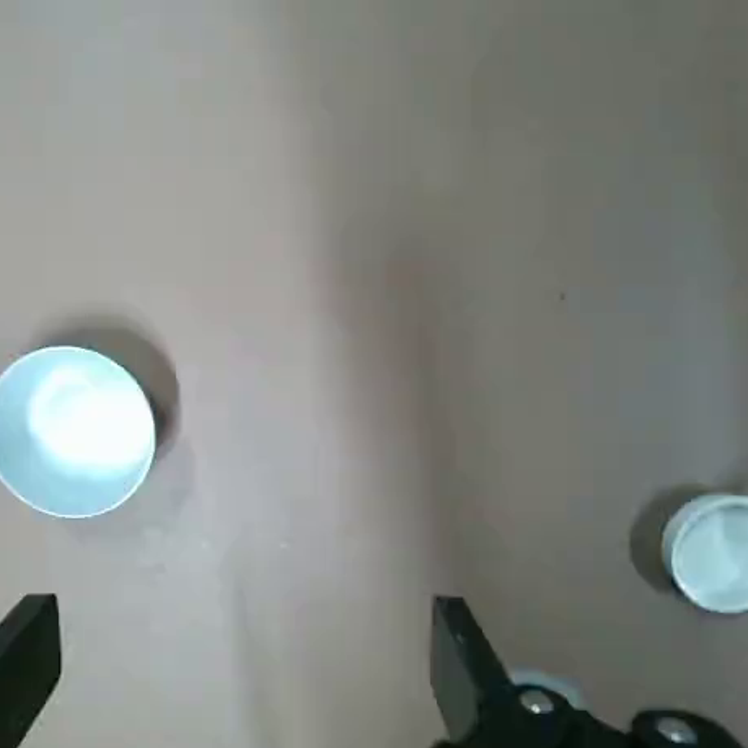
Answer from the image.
Is the white bowl at 67,431 positioned less than 21 centimetres from the arm's fingertips? (yes/no)
no
